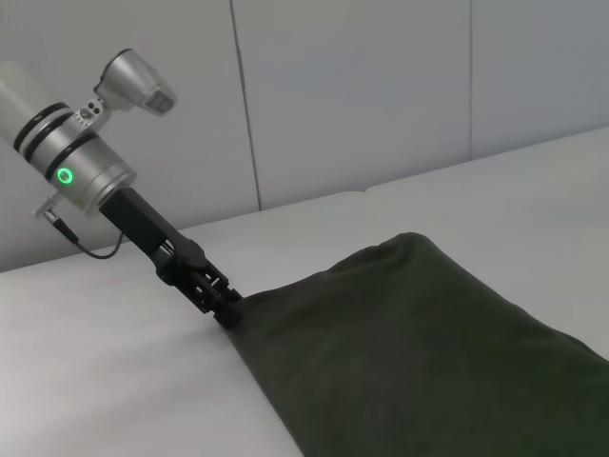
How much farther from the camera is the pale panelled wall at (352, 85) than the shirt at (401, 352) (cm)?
40.0 cm

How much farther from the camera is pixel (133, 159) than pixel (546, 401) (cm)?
39.3 cm

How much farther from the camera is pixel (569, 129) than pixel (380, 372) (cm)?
60.8 cm

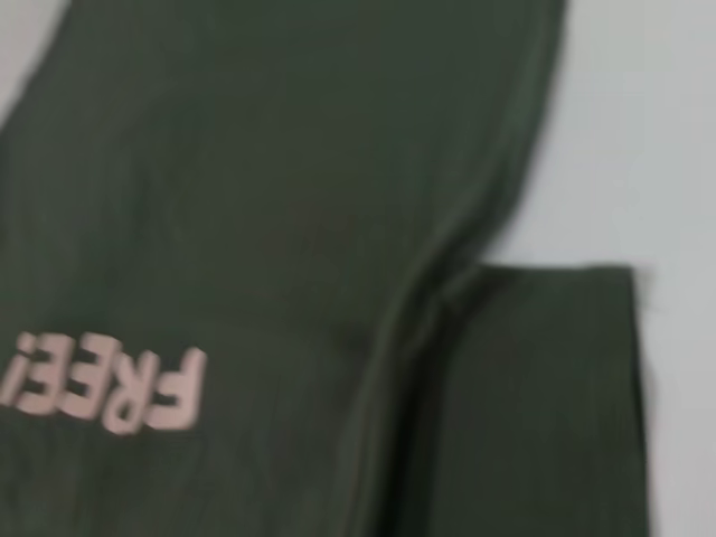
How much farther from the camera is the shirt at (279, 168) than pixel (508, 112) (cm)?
6.7 cm

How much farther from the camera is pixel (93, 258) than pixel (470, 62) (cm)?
8.3 cm

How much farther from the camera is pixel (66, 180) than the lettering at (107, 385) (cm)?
13.0 cm

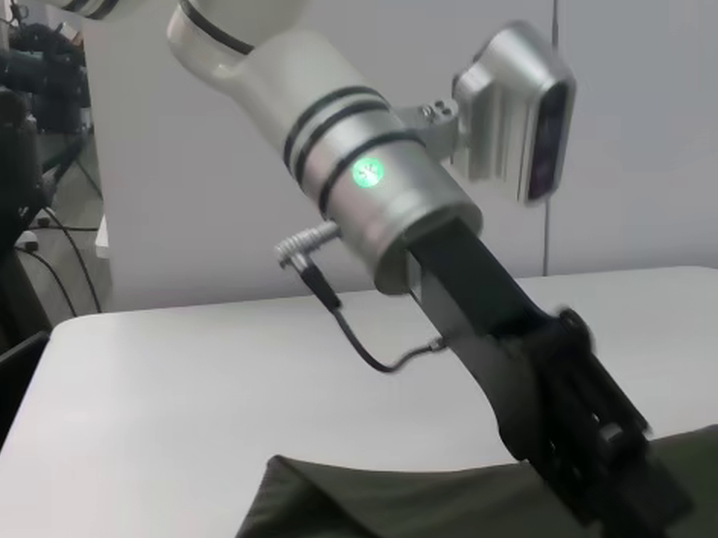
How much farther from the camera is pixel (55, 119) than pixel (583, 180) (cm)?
88.8 cm

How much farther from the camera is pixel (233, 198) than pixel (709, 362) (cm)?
17.2 cm

